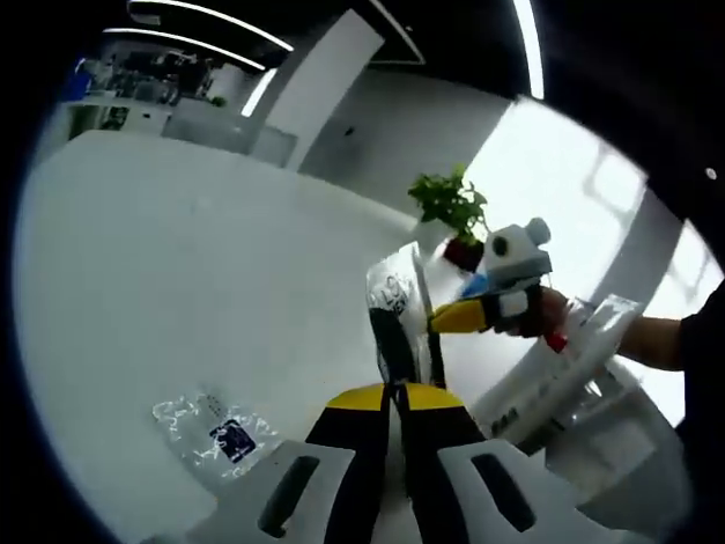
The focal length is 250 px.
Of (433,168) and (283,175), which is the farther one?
(433,168)

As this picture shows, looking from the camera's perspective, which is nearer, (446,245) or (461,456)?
(461,456)

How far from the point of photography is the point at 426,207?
0.911 meters

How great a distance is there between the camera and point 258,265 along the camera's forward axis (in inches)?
10.75

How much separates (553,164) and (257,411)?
8.684 feet

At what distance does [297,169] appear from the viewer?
2.664 m

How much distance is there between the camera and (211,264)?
22.6cm

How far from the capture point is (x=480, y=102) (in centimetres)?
196.1

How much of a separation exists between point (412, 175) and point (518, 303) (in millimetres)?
2490

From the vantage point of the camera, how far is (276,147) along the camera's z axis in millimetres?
1617

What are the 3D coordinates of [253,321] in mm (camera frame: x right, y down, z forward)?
(-96, 42, 198)

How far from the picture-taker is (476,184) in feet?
6.849

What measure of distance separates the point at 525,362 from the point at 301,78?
2702 millimetres

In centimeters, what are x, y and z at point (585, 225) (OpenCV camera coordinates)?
(200.2, -45.4, 150.6)

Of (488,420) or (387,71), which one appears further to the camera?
(387,71)

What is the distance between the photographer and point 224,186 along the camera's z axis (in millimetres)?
429

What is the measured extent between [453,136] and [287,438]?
107.40 inches
